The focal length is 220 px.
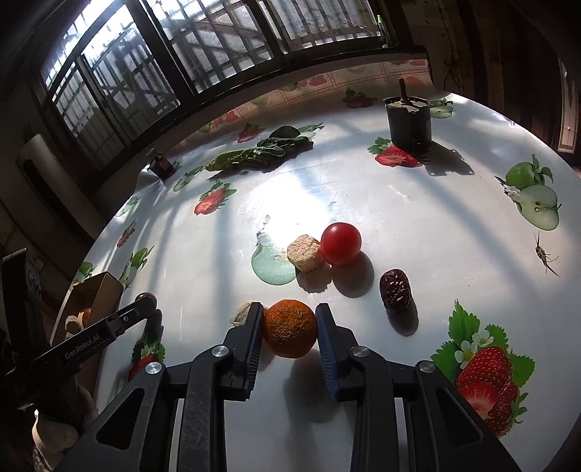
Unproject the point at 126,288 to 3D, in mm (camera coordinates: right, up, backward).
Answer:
(-233, -55, -259)

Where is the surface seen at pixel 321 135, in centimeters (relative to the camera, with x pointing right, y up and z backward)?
(5.6, 18.9, -32.7)

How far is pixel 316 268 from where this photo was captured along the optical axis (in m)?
0.165

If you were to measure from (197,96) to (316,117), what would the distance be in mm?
1091

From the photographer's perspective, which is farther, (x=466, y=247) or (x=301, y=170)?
(x=301, y=170)

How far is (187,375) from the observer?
0.065 m

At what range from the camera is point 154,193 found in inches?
19.46

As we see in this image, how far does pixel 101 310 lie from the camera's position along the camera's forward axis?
0.707 feet

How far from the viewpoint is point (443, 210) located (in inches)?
6.09

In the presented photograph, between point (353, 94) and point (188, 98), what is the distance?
3.817ft

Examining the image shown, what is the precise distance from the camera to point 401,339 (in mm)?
111

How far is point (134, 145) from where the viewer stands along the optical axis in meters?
1.244

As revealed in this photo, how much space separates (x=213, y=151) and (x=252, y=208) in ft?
1.149

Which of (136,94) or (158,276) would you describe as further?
(136,94)

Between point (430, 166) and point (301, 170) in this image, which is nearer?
point (430, 166)

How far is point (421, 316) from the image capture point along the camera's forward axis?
11.4 centimetres

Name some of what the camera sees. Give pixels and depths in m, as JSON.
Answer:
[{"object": "orange", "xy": [289, 327], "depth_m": 0.103}, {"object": "date", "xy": [395, 290], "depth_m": 0.116}, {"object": "tomato", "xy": [340, 244], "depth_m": 0.145}]

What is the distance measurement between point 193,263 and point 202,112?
115.4 cm
